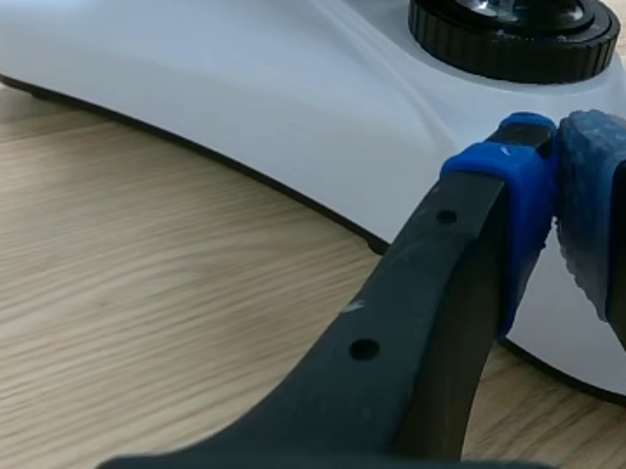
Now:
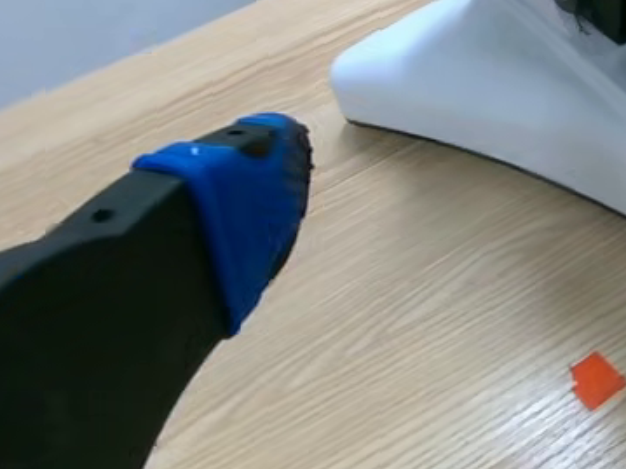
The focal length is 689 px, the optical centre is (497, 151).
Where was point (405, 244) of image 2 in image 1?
[12, 241]
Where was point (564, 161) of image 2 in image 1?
[290, 139]
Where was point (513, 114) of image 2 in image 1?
[230, 66]
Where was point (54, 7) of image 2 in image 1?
out of view
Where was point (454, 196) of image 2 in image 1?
[124, 191]
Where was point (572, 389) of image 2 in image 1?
out of view
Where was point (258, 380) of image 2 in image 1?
out of view
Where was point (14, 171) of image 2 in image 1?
out of view
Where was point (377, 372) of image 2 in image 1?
out of view
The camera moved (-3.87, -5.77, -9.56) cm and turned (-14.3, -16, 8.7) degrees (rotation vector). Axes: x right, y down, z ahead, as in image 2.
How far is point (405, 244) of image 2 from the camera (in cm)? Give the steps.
Same point in image 1: (12, 241)
Lens distortion: too large to triangulate
Depth by eye: about 34.0 cm
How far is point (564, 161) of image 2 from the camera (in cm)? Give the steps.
Same point in image 1: (290, 139)
Lens distortion: small
Without the rotation = (290, 139) rotated by (14.3, 16, -8.7) degrees = (473, -16)
Disparity in y = -16 - 161 = -177 px
Pixels from centre = -16 - 151 = -167 px
Depth = (focal length * move down - pixels from centre * move ahead) / disparity = (689 * (-5.77) - (-167) * (-9.56)) / (-177) = (-3975.53 - 1596.52) / (-177) = -5572.05 / (-177) = 31.5 cm
